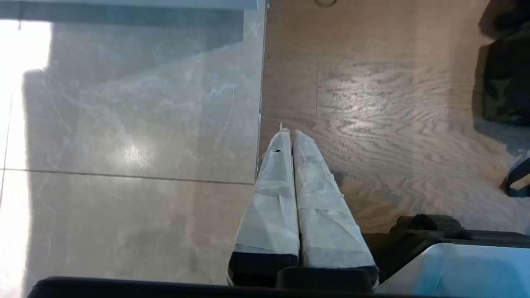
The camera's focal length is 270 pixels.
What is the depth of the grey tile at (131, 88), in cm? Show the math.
Actual size ≈ 59.0 cm
Opposite edges: (23, 82), (259, 96)
Size in the image = √((259 - 23)² + (96 - 82)²) = 236 px
Depth = focal length × actual size / size in the image = 270 × 59.0 / 236 = 67.5 cm
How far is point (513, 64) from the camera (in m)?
0.546
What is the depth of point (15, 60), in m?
0.653
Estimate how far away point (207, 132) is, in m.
0.629
